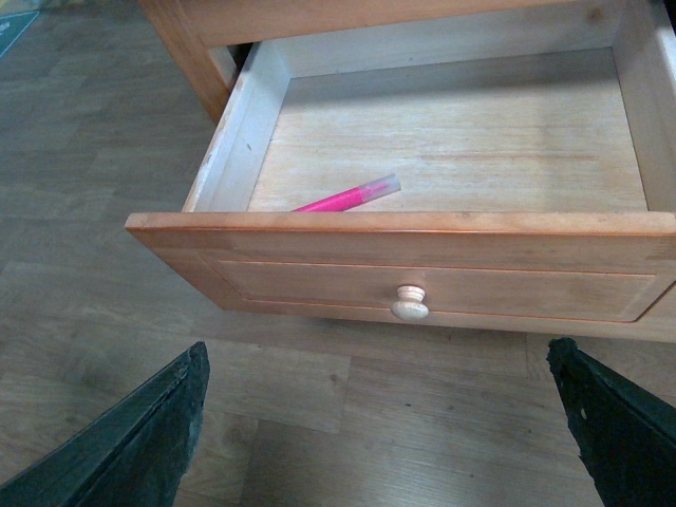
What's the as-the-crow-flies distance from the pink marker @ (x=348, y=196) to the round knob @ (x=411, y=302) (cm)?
That's roughly 13.2 centimeters.
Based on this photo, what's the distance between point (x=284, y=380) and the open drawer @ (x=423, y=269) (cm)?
They're about 43.4 centimeters apart.
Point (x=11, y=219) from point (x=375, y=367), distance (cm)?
Somewhere around 96.3 centimeters.
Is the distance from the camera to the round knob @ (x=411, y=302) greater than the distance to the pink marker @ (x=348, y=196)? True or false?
False.
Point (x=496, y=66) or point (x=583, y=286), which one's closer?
Should be point (x=583, y=286).
